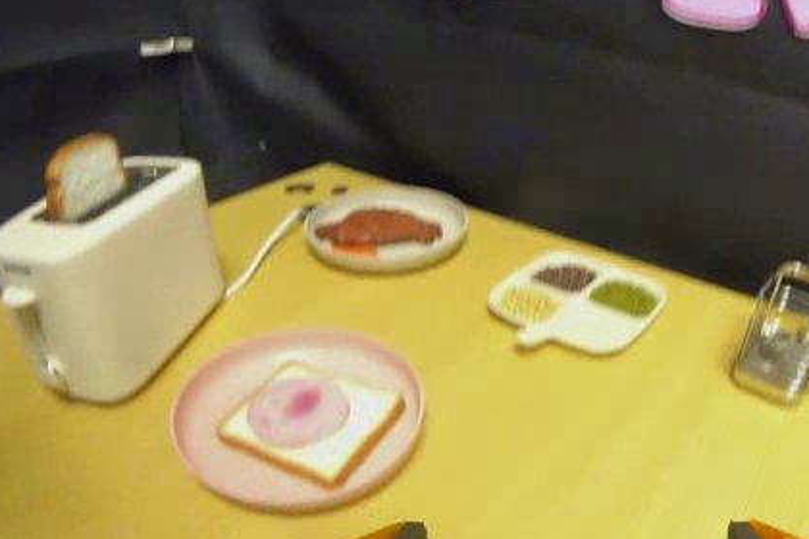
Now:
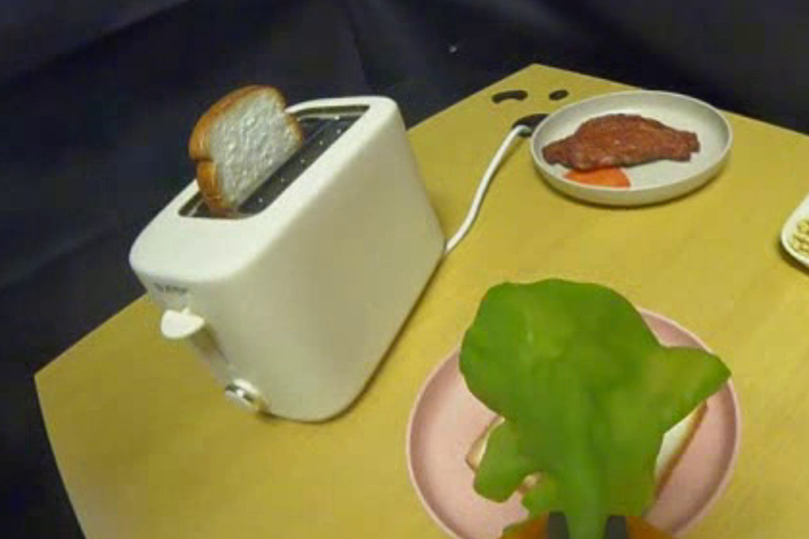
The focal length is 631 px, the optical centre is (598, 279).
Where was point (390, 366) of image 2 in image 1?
[165, 373]
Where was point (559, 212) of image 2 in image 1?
[317, 276]
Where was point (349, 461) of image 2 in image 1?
[123, 437]
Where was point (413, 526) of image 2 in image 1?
[163, 485]
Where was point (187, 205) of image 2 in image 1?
[36, 215]
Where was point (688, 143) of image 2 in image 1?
[433, 231]
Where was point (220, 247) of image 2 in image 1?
[59, 242]
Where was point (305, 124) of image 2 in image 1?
[131, 174]
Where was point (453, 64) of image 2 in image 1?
[259, 159]
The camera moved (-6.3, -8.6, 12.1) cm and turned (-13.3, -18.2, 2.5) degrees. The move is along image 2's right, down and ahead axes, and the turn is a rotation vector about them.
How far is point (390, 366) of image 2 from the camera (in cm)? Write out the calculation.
In image 1: (165, 373)
Lens distortion: too large to triangulate
Depth ≈ 45.5 cm
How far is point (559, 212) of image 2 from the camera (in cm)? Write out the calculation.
In image 1: (317, 276)
Lens distortion: too large to triangulate
Depth ≈ 58.2 cm
